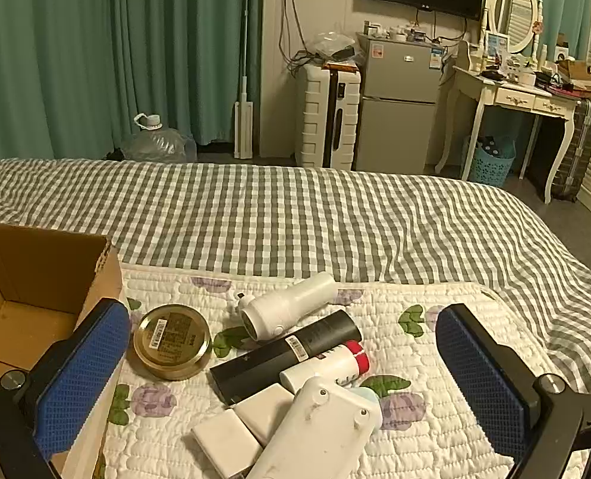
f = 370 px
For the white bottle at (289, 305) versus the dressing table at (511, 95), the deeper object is the dressing table.
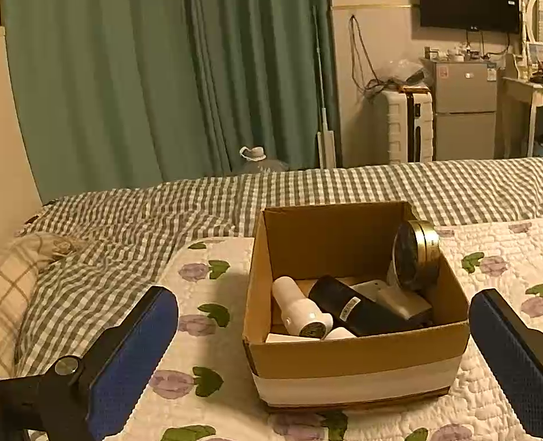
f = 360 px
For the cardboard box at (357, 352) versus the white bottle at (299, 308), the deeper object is the white bottle.
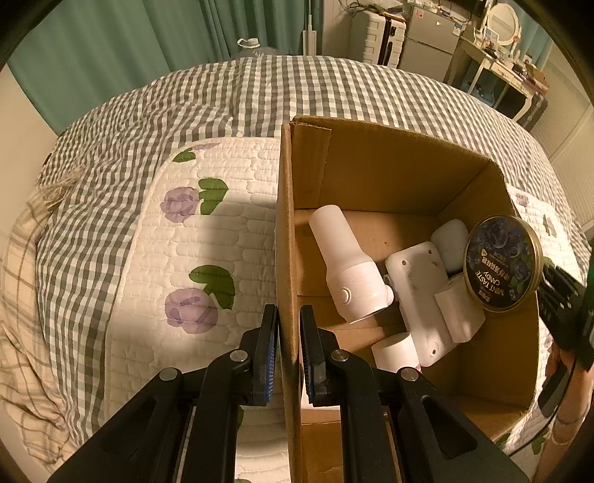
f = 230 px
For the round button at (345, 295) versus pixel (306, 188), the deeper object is pixel (306, 188).
